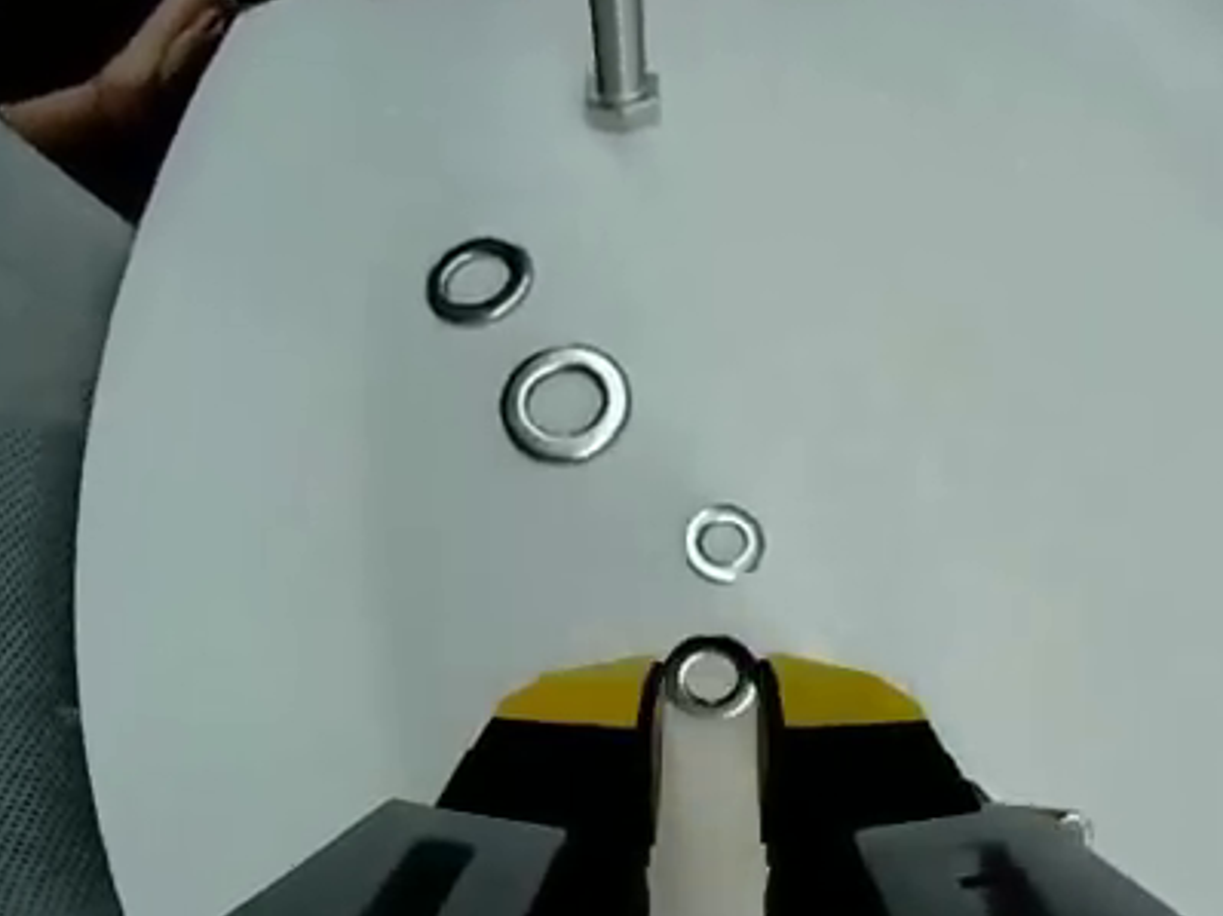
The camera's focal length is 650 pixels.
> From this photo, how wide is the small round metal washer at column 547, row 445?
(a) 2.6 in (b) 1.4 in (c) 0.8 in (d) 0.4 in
b
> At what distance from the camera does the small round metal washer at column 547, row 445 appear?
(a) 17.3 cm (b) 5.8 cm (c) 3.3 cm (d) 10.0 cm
a
